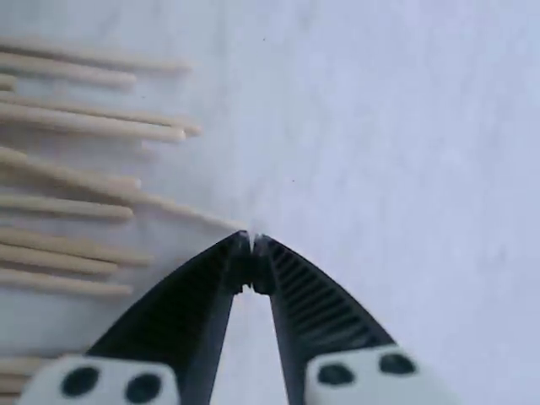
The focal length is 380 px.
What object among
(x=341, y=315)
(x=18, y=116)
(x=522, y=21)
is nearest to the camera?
(x=341, y=315)

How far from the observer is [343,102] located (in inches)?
6.36

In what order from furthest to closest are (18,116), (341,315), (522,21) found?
(522,21), (18,116), (341,315)

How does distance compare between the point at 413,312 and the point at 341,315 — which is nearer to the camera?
the point at 341,315

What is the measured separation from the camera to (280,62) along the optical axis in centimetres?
15.6

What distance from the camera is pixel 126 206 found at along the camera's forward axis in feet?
0.446

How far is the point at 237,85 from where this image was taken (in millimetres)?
151

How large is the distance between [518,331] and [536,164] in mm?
79

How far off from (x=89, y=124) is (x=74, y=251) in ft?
0.144

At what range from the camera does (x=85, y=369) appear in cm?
7.6

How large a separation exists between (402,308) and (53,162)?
0.144 m

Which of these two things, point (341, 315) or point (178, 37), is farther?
point (178, 37)

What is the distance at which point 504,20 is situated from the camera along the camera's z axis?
0.185m

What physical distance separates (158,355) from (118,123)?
0.087 m

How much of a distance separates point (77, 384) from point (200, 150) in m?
0.090

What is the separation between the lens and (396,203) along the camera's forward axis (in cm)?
16.3

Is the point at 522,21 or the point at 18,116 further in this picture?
the point at 522,21

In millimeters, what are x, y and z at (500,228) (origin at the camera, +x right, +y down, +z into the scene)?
(107, 14, 175)

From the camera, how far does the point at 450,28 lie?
178 mm

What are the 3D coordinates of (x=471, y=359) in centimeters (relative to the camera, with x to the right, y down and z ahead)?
(8.8, 7.0, 16.5)

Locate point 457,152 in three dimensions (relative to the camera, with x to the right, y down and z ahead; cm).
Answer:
(8.6, -2.0, 17.3)

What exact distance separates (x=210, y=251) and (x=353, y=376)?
0.194ft

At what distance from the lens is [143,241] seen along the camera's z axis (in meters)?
0.136
